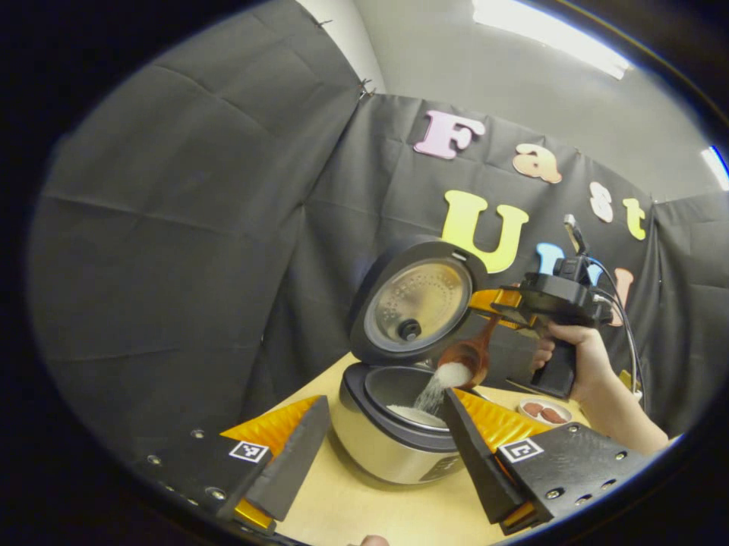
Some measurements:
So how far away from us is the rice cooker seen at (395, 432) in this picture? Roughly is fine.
Around 8 inches.
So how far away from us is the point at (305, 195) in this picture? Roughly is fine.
Around 34 inches.
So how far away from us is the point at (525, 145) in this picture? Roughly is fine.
Around 33 inches.
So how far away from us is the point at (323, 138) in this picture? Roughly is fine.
Around 33 inches.
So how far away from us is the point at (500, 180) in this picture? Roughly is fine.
Around 33 inches.
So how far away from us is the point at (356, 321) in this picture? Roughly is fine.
Around 14 inches.
